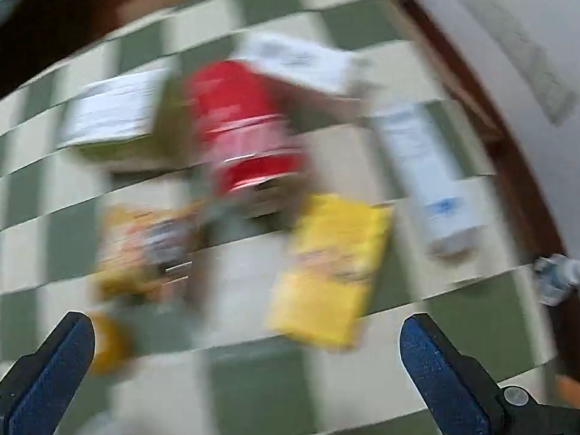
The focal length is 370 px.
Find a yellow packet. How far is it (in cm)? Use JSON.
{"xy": [331, 268], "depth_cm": 23.9}
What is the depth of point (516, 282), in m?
0.211
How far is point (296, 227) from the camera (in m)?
0.269
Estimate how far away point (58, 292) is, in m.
0.305
